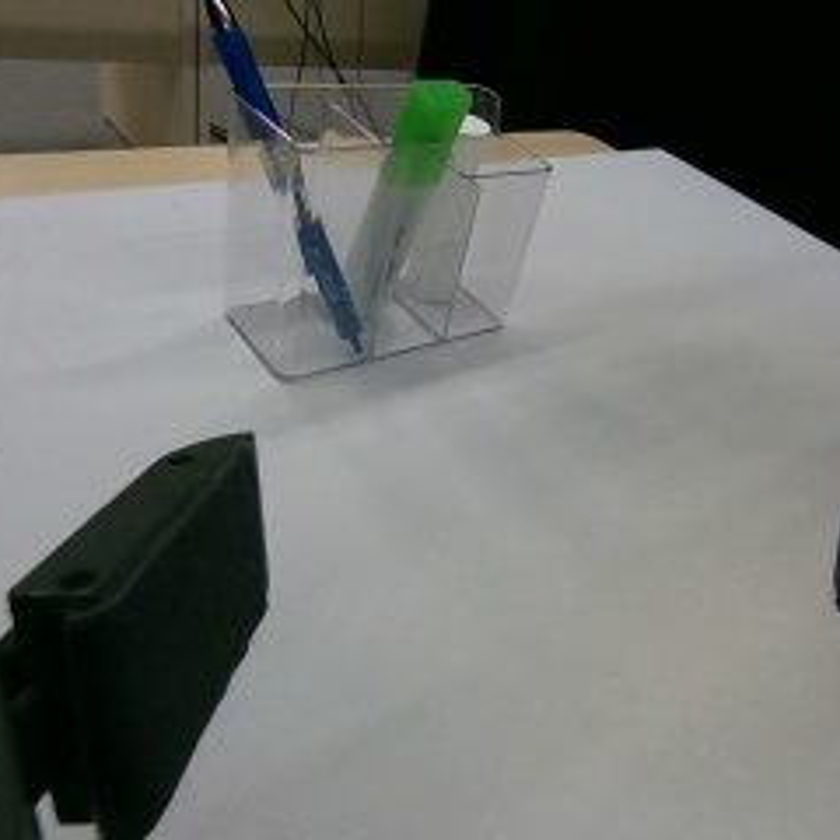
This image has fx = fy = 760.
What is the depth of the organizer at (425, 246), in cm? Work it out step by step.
Physical size ≈ 13.1 cm
Opposite edges: (229, 232), (530, 232)
Apparent size = 530 − 229 = 301 px
Depth = focal length × physical size / apparent size = 760 × 13.1 / 301 = 33.1 cm
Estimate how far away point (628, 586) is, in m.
0.276
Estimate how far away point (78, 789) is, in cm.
6.7
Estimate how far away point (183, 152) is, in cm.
51.4
